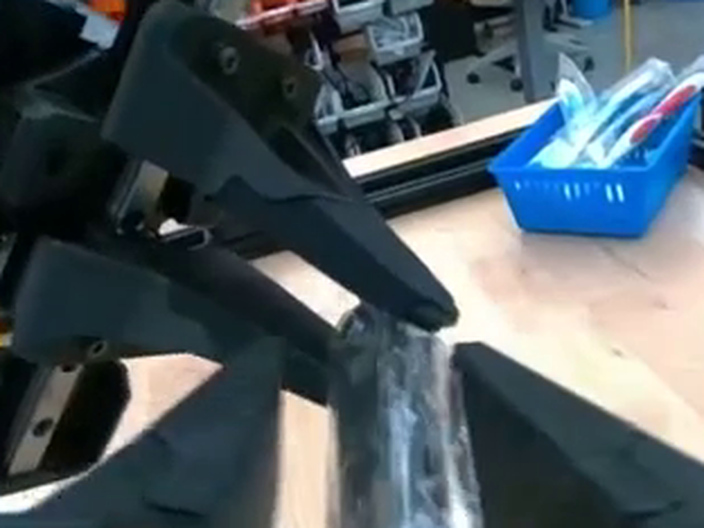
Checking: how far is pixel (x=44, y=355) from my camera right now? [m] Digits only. 0.149
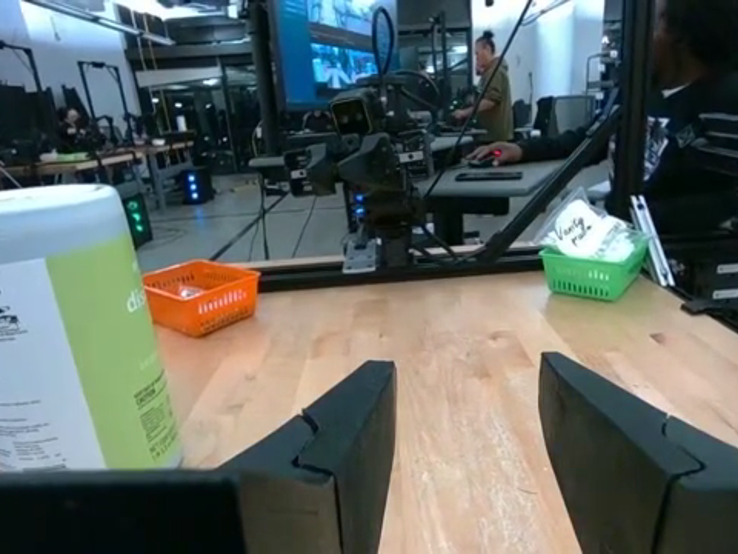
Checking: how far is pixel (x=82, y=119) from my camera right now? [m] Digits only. 5.140
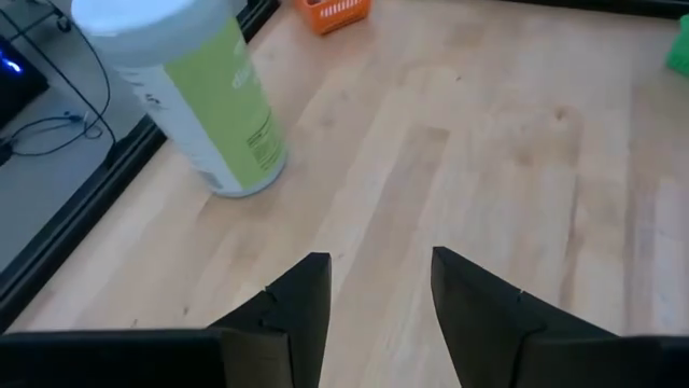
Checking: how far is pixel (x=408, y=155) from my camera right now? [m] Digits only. 0.408
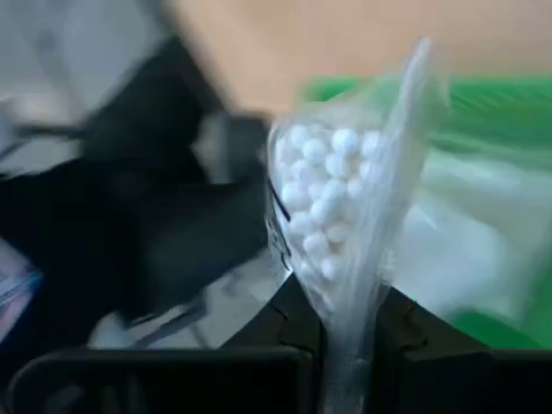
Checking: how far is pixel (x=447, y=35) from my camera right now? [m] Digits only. 0.173
